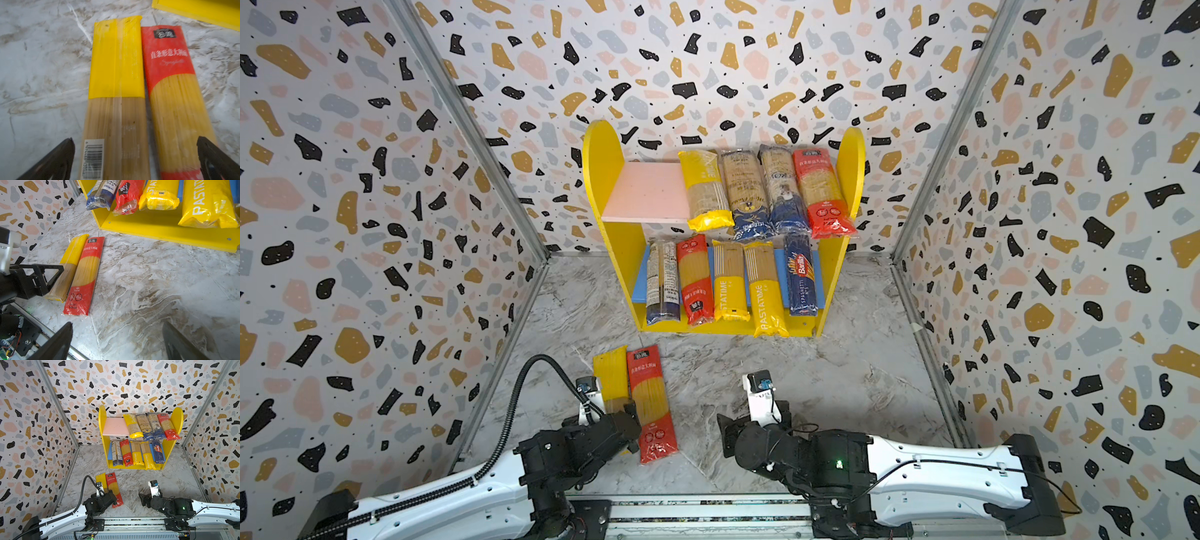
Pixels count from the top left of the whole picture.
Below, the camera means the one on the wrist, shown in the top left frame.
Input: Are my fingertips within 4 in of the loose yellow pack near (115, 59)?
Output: No.
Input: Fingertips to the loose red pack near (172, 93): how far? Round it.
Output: Approximately 4 in.
